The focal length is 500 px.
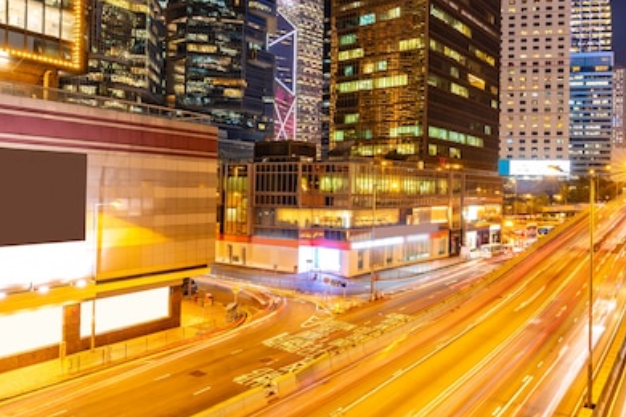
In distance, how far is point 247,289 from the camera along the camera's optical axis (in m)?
59.9

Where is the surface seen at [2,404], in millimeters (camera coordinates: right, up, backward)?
(-15700, -10069, -28808)

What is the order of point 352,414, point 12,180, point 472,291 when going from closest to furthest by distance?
point 352,414
point 12,180
point 472,291

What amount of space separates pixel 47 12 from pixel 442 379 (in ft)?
126

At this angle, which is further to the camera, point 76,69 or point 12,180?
point 76,69

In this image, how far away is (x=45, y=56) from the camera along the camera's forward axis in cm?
4030

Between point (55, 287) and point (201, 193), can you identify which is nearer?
point (55, 287)

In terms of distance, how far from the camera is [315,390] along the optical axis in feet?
91.0

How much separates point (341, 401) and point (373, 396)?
174 centimetres

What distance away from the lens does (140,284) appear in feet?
131

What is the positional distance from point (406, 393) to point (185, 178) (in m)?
26.1

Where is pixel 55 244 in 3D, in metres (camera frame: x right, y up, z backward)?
(-16.55, -2.29, -35.70)

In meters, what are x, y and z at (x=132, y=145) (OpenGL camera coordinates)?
(-13.20, 4.80, -39.57)

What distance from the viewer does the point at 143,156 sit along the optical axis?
4037 cm

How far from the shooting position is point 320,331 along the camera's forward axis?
41.2m

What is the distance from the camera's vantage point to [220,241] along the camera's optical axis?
7735 centimetres

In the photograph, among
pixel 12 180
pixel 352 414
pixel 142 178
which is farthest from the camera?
pixel 142 178

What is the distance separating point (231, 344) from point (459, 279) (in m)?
35.0

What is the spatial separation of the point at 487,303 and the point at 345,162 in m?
29.9

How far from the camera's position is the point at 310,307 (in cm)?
5107

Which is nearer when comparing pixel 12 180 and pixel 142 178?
pixel 12 180

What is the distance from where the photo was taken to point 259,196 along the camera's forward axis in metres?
74.5

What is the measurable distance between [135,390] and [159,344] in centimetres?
883
